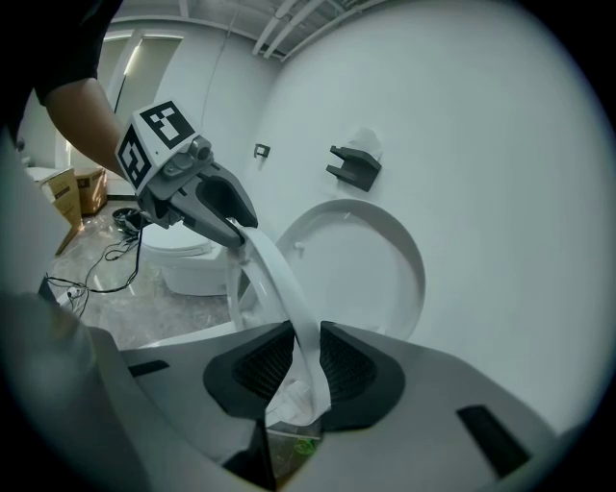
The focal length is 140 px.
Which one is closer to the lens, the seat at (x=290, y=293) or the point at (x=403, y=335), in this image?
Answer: The seat at (x=290, y=293).
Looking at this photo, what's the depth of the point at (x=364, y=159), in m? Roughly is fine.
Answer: 0.37 m.
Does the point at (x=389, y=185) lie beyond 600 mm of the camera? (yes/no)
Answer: No.
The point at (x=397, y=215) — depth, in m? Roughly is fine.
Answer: 0.38 m.
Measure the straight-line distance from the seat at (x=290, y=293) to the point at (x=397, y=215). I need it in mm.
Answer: 401 mm.
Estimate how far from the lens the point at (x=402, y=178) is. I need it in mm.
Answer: 360 mm.
